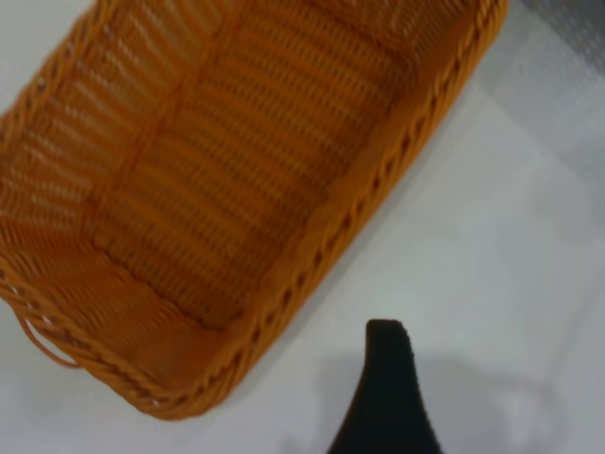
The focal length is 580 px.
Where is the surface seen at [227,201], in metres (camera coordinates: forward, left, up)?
(0.421, 0.059, 0.024)

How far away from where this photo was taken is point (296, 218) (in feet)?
1.34

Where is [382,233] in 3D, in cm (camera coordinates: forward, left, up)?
(41.3, -5.2, 0.1)

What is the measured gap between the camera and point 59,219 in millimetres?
407

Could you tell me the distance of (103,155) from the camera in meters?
0.42

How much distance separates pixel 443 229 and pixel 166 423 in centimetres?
23.8

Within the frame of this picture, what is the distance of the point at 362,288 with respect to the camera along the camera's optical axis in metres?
0.41

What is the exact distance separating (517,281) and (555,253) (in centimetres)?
3.2

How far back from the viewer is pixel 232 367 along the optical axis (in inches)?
11.76

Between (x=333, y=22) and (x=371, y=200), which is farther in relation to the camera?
(x=333, y=22)

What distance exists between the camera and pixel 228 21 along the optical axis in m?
0.43

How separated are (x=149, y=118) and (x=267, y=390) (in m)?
0.21

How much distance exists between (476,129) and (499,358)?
161 millimetres

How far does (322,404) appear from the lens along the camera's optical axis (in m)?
0.40

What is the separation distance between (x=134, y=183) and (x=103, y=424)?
0.572 ft

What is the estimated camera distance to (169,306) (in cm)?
40.6

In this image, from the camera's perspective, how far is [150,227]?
428 millimetres

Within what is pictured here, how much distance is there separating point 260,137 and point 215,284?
11.2 cm

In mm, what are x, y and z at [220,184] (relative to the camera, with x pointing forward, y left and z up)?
(425, 65, 36)
